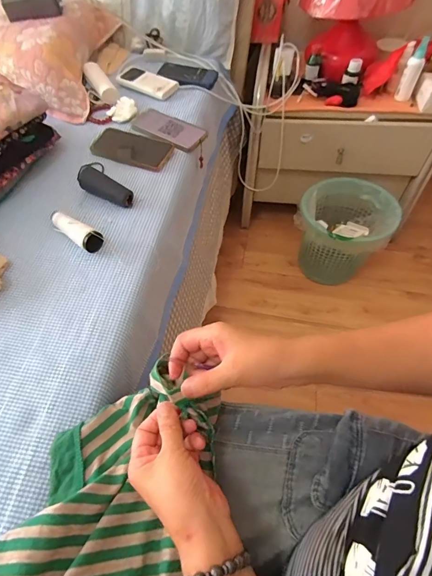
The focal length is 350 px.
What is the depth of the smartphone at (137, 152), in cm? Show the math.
Edge pixels: (94, 139), (169, 159)
Physical size parallel to the image plane: about 15.5 cm
Size in the image = sqrt((169 - 94)^2 + (159 - 139)^2) = 78 px
Distance = focal length * physical size / size in the image = 350 * 15.5 / 78 = 69.6 cm
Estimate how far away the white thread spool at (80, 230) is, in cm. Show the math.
Edge pixels: (50, 215), (102, 247)
Physical size parallel to the image plane: about 10.0 cm
Size in the image = sqrt((102 - 50)^2 + (247 - 215)^2) = 61 px
Distance = focal length * physical size / size in the image = 350 * 10.0 / 61 = 57.4 cm
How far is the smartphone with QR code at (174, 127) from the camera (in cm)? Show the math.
Edge pixels: (137, 115), (201, 143)
Physical size parallel to the image plane: about 14.9 cm
Size in the image = sqrt((201 - 137)^2 + (143 - 115)^2) = 70 px
Distance = focal length * physical size / size in the image = 350 * 14.9 / 70 = 74.5 cm
